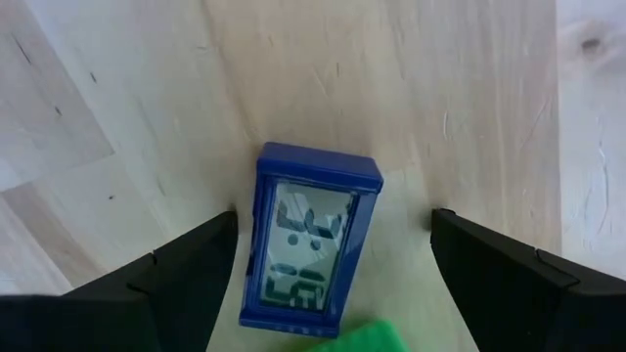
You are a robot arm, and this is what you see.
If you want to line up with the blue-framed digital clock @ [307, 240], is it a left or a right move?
left

